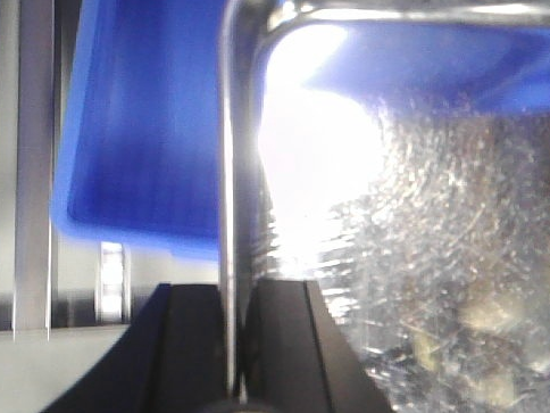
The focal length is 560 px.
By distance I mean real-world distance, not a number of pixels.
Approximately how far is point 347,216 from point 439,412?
2.24 inches

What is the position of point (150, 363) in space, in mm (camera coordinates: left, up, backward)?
(18, -23, -83)

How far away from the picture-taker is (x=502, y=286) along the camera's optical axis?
16.8cm

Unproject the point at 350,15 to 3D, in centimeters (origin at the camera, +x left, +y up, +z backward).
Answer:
(-2.0, 5.0, -14.8)

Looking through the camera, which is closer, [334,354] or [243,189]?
[334,354]

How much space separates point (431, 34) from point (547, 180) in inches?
2.25

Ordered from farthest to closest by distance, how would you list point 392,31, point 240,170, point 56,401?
point 392,31
point 240,170
point 56,401

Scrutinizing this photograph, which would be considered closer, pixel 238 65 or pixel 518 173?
pixel 238 65

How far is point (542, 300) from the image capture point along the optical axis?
0.173 m

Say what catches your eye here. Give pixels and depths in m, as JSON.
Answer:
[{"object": "silver tray", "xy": [443, 216], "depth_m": 0.164}, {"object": "blue bin", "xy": [149, 89], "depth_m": 0.634}]

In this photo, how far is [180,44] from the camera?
0.650 meters

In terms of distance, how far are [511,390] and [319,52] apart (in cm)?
10.7

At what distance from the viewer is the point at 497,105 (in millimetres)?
168

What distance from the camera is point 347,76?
0.510ft

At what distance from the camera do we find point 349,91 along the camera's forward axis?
0.157 meters

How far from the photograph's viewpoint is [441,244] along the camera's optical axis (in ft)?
0.537

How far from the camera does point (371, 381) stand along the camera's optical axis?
0.082 metres

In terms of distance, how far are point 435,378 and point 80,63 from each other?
0.276 metres
